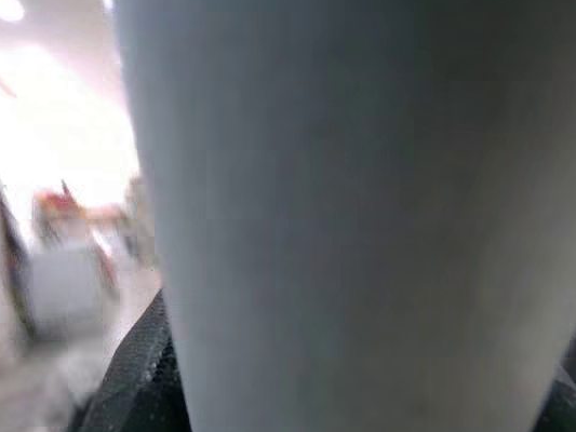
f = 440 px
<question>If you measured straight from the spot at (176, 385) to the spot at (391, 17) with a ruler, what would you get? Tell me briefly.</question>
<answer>Close to 5.7 cm.</answer>
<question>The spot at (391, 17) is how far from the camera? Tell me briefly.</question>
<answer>Somewhere near 3.8 cm.</answer>
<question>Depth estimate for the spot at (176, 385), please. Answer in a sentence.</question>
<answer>The camera is 6.5 cm from the spot at (176, 385).</answer>
